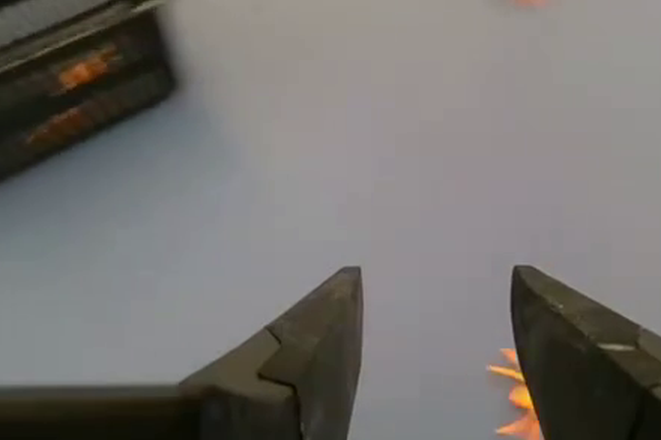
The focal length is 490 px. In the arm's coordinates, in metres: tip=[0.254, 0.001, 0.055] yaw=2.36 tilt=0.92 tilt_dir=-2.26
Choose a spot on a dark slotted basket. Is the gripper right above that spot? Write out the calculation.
Dark slotted basket: pixel (42, 62)
Where the gripper would land: (446, 370)
Gap right in the picture ≈ -0.148 m
Gap up in the picture ≈ 0.104 m
Picture right, in the arm's axes = (cos(yaw), sin(yaw)) = (cos(2.36), sin(2.36)) = (-0.710, 0.704)
Picture up, in the arm's axes = (-sin(yaw), cos(yaw)) = (-0.704, -0.710)
Move = gap right × picture right + gap up × picture up = -0.148 × (-0.710, 0.704) + 0.104 × (-0.704, -0.710) = (0.032, -0.178) m
New position = tip + move = (0.254, 0.001) + (0.032, -0.178) = (0.286, -0.177) m
Distance to move = √(0.032² + (-0.178)²) = 0.181 m
Lined up (within 0.02 m)? 0.181 ≥ 0.02, so no
